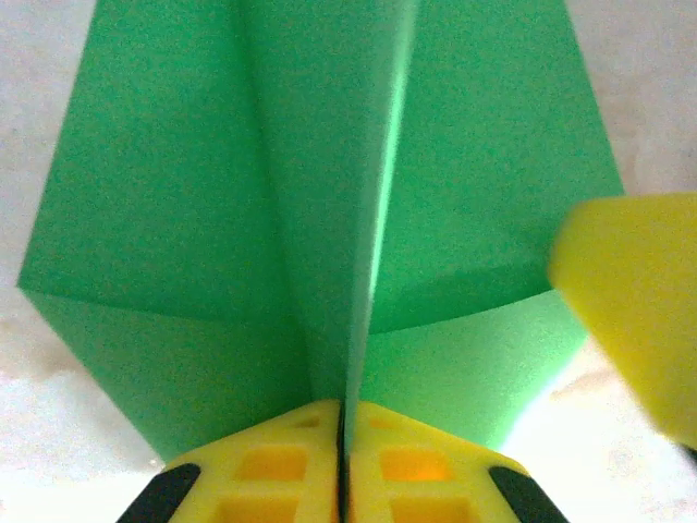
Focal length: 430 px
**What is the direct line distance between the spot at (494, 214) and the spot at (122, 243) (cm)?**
8.6

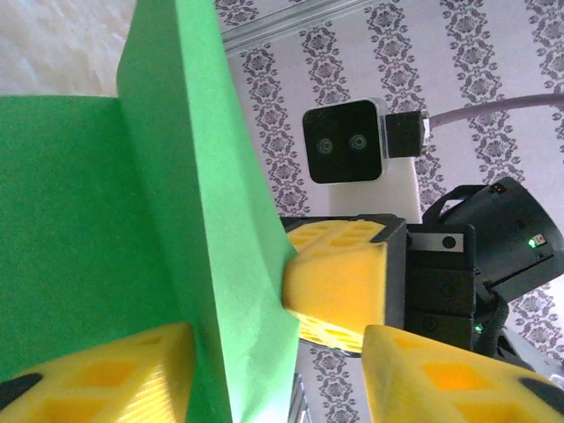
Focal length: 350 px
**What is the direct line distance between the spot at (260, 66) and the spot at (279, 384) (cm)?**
73.1

